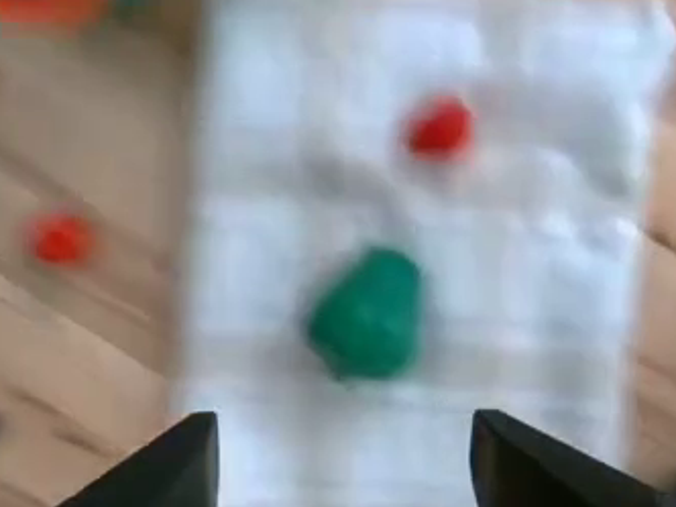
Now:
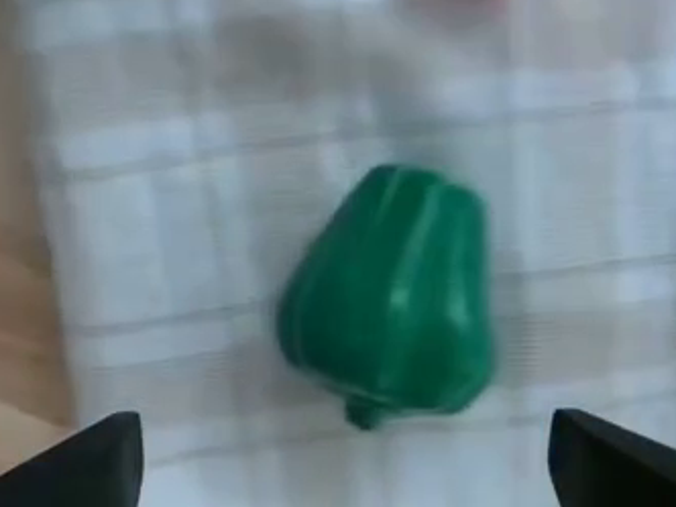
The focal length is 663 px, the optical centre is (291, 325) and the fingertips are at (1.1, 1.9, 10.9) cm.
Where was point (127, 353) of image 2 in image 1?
[214, 333]
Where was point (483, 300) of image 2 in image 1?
[417, 324]
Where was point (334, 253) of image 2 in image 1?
[342, 289]
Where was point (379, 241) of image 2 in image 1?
[371, 289]
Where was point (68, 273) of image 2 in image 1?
[192, 285]
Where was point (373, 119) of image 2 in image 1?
[376, 223]
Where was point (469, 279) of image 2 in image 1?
[415, 318]
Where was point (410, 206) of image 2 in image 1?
[390, 272]
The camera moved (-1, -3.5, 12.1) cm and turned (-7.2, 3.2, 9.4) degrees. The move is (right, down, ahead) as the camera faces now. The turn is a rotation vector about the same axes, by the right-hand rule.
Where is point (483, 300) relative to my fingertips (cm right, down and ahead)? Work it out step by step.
Match in image 1: (417, 324)
Lens distortion: small
Without the rotation = (417, 324) rotated by (7.2, -3.2, -9.4) degrees = (371, 223)
Disparity in x = 371 - 483 = -112 px
Pixels from centre = 371 - 291 = 80 px
Depth = (focal length × move right - pixels from centre × move ahead) / disparity = (663 × (-1) - 80 × 12.1) / (-112) = (-663 - 968) / (-112) = -1631 / (-112) = 14.6 cm
Right of the camera = (x - centre x) × depth / focal length = (483 - 291) × 14.6 / 663 = 4.2 cm
Down from the camera = (y - centre y) × depth / focal length = (300 - 325) × 14.6 / 663 = -0.6 cm
From the fingertips = (right, down, depth) - fingertips = (4.2, -0.6, 14.6) - (1.1, 1.9, 10.9) = (3.1, -2.5, 3.7) cm
Between the fingers? no
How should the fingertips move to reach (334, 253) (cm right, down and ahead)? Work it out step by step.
Match in image 1: (342, 289)
Lens distortion: small
Without the rotation = (342, 289) rotated by (7.2, -3.2, -9.4) degrees = (292, 200)
Disparity in y = 200 - 253 = -53 px
Pixels from centre = 200 - 325 = -125 px
Depth = (focal length × move down - pixels from centre × move ahead) / disparity = (663 × (-3.5) - (-125) × 12.1) / (-53) = (-2320.5 - (-1512.5)) / (-53) = -808 / (-53) = 15.2 cm
Right of the camera = (x - centre x) × depth / focal length = (334 - 291) × 15.2 / 663 = 1.0 cm
Down from the camera = (y - centre y) × depth / focal length = (253 - 325) × 15.2 / 663 = -1.7 cm
From the fingertips = (right, down, depth) - fingertips = (1.0, -1.7, 15.2) - (1.1, 1.9, 10.9) = (-0.1, -3.6, 4.3) cm
Between the fingers? no
